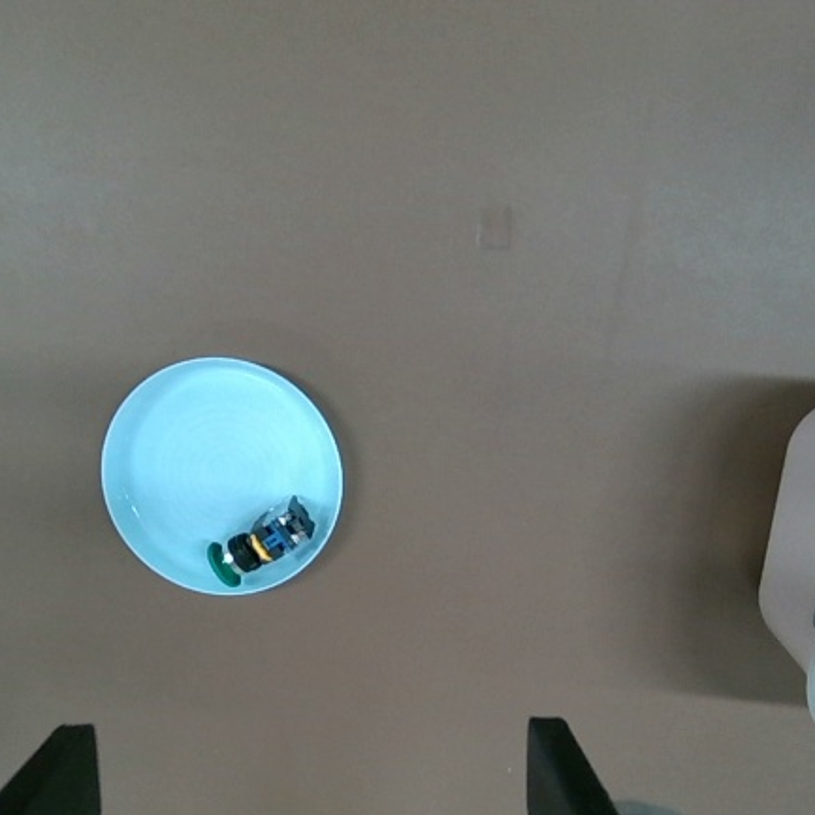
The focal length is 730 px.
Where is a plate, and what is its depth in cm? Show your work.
Location: (217, 437)
Endpoints: (102, 476), (341, 476)
Size in pixels = 341 − 102 = 239 px
True size ≈ 18.3 cm
Depth = focal length × true size / size in pixels = 730 × 18.3 / 239 = 55.9 cm
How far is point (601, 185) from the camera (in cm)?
50.4
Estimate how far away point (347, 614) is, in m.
0.583
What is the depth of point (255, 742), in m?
0.612
